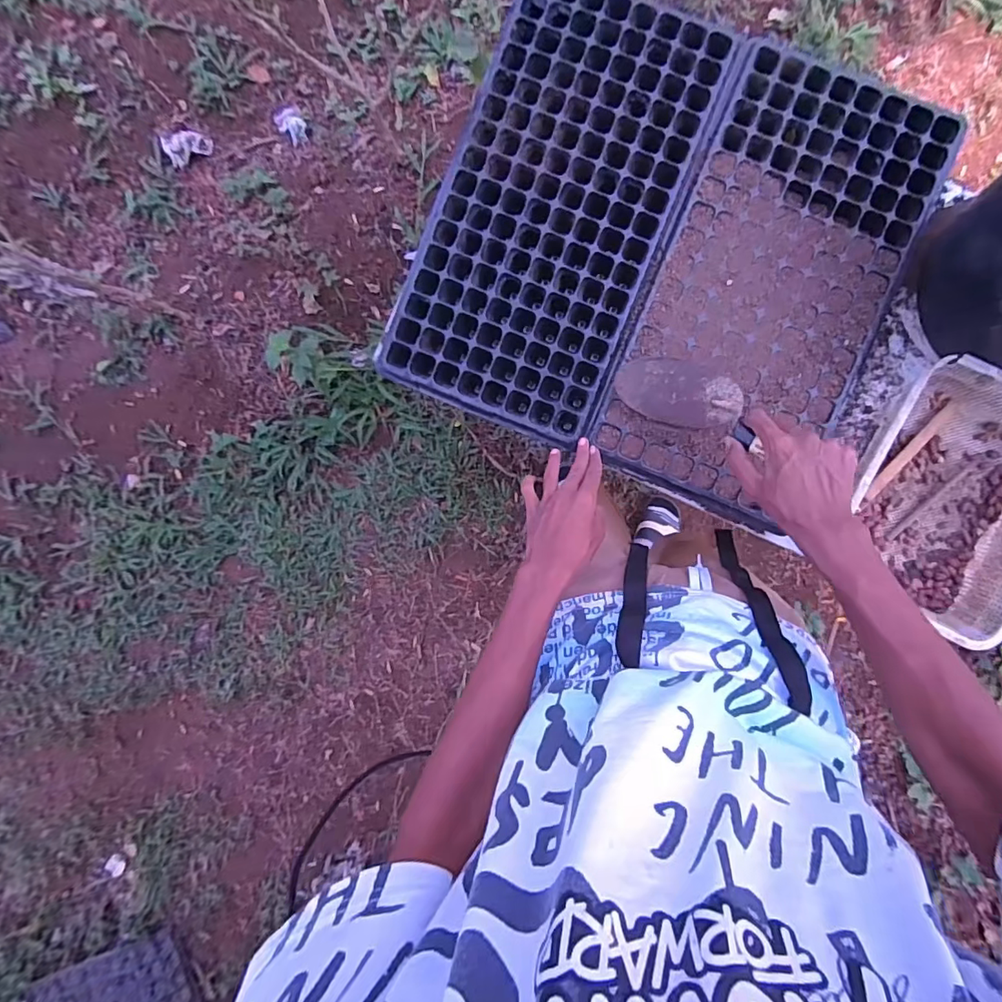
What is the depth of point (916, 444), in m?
0.65
